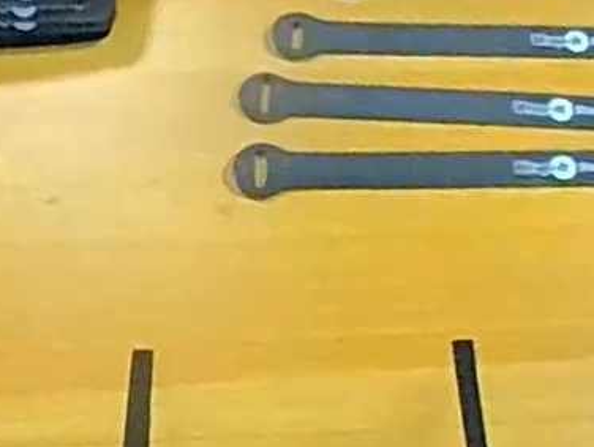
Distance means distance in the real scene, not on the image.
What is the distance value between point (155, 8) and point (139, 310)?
16.3 centimetres

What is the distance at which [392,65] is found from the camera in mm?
477

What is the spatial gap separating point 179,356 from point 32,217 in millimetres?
96

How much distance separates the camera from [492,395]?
40.8cm

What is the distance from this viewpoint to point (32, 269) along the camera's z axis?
43.4 centimetres

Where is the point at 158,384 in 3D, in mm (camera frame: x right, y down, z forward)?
(-58, 68, 411)

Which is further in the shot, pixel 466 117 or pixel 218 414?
pixel 466 117

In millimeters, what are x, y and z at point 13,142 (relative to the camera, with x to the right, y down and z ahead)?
(-134, -38, 457)

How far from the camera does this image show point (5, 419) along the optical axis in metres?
0.407

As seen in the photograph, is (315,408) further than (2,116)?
No

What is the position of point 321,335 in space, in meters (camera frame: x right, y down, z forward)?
(0.011, 0.049, 0.423)

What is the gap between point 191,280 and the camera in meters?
0.431

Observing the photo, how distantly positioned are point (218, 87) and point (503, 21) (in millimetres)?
153

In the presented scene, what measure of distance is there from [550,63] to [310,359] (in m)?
0.196

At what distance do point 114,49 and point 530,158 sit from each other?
0.214m

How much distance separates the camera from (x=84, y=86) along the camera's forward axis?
0.472 m

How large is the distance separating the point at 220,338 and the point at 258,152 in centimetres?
9.2

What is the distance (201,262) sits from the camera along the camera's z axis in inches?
17.11

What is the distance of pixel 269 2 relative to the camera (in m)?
0.493

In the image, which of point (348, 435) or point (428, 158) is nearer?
point (348, 435)

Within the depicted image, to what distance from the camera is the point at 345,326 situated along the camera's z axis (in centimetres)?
42.4
